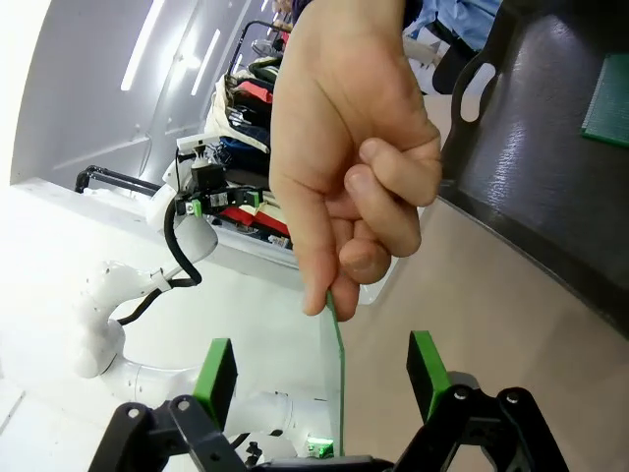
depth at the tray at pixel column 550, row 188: 0.8 feet
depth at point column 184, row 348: 6.3 feet
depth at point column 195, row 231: 2.4 feet
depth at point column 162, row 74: 10.9 feet
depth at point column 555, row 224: 0.7 feet
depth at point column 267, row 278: 6.3 feet
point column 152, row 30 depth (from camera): 8.5 feet
